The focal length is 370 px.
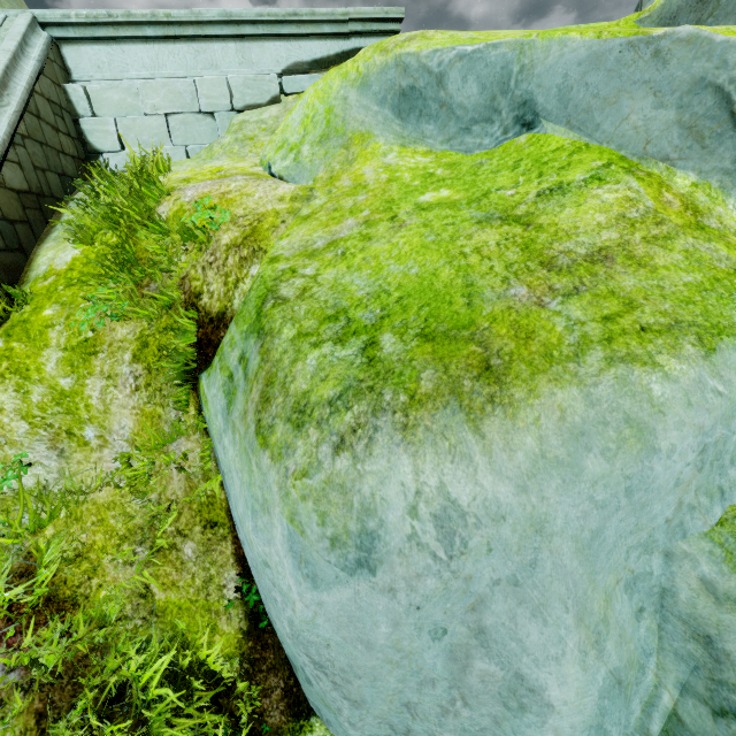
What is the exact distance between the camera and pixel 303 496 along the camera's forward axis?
5.75ft

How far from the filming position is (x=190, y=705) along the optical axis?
2260mm

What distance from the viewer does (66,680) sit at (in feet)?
7.11

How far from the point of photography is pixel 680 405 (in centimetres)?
156

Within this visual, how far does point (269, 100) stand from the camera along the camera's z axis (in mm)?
5676

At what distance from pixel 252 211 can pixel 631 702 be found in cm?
445

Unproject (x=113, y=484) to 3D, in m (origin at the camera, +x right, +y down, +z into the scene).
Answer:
(-1.95, 0.89, 2.81)

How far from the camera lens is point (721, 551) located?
1.66 metres

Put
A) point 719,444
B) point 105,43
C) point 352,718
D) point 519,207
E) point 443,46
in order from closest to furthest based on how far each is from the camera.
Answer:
point 719,444 → point 352,718 → point 519,207 → point 443,46 → point 105,43

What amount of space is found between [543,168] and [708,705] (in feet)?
11.0

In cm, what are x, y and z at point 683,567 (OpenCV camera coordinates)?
(148, 94, 173)

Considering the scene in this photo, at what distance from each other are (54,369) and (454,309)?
334 centimetres

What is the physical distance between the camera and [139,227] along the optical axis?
339cm

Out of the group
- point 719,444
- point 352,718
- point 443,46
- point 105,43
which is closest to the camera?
point 719,444

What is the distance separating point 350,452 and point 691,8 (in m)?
7.00

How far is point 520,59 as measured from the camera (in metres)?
3.21

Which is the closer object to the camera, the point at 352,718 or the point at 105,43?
the point at 352,718

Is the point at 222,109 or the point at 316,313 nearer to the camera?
the point at 316,313

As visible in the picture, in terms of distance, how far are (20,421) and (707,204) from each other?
5.11 metres

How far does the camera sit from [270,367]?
2193mm

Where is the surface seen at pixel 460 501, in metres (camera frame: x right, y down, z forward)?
(0.40, 0.58, 1.60)

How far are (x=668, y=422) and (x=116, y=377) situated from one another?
12.3ft
